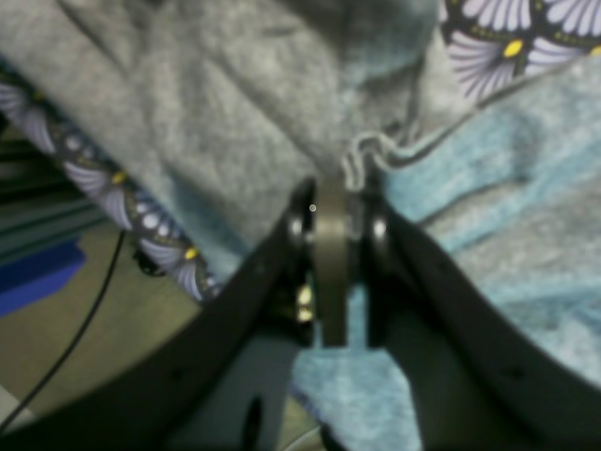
For this image, determine the depth of the point at (389, 90). (in centimetres) Use a full sentence. The point at (389, 90) lies at roughly 11.7 cm from the camera.
What distance separates the point at (590, 269) from the camera? (in centimetres) Use a full sentence. From the look of it, the point at (590, 269) is 11.1 cm from the camera.
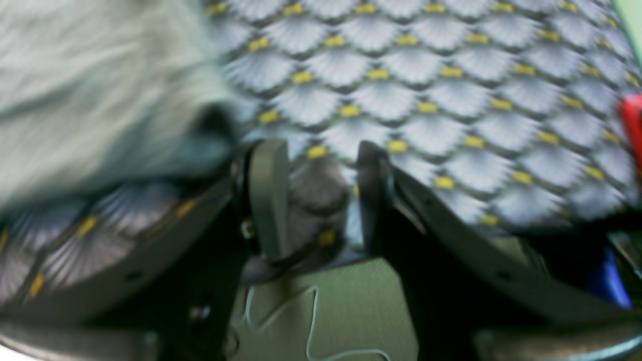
For this image, determine the depth of the point at (513, 71). (in centimetres) Use a full sentence. The point at (513, 71) lies at roughly 15.4 cm from the camera.
What distance separates the point at (260, 270) from the camera? (in centimetres) Use a full sentence. From the look of it, the point at (260, 270) is 12.2 cm from the camera.
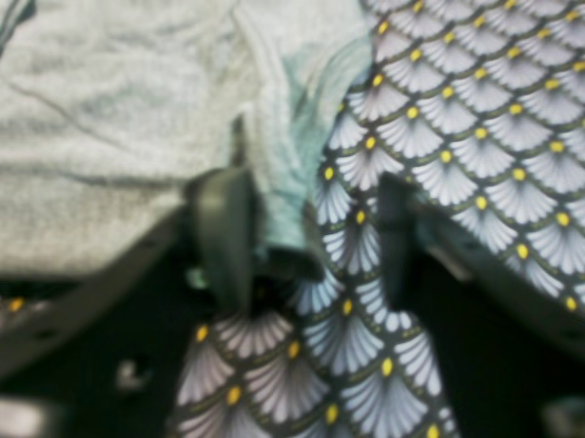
For this image, determine the depth of the point at (130, 119). (in centimetres) Use a full sentence. The point at (130, 119) lies at roughly 14.7 cm from the camera.
What distance separates the point at (341, 249) from the camera? (in centimetres) Use a full sentence. From the look of it, the point at (341, 249) is 15.1 cm from the camera.
